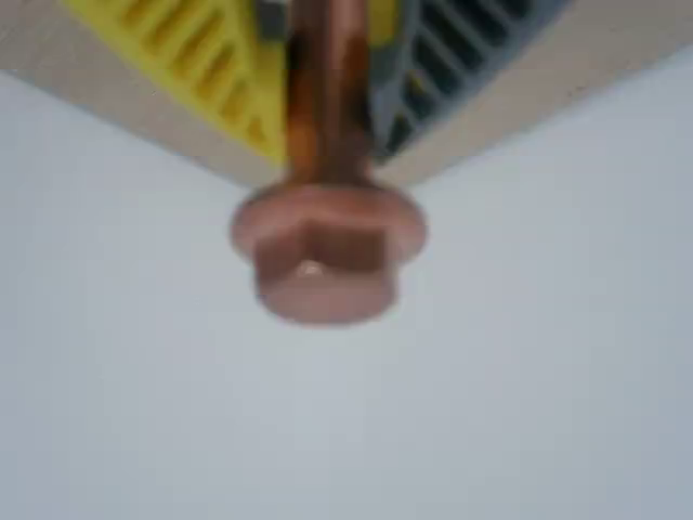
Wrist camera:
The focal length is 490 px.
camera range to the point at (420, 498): 436 millimetres
